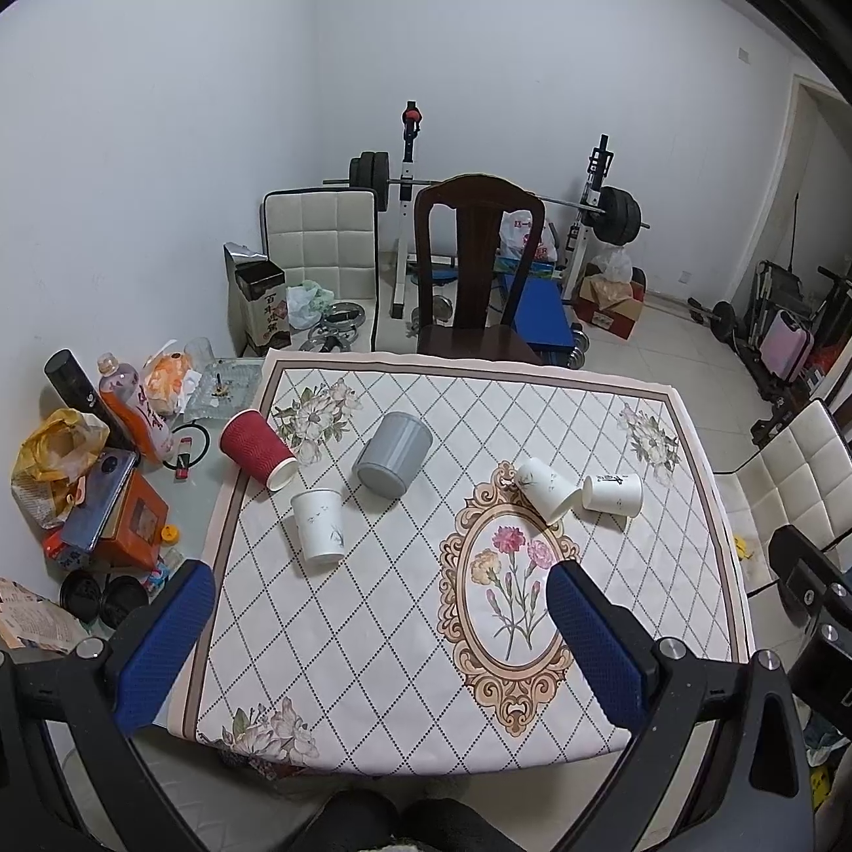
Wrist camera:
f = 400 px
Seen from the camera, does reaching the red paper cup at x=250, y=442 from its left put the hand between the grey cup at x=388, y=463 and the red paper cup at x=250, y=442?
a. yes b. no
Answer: b. no
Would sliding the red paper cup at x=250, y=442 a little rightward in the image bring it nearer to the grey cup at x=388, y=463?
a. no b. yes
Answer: b. yes
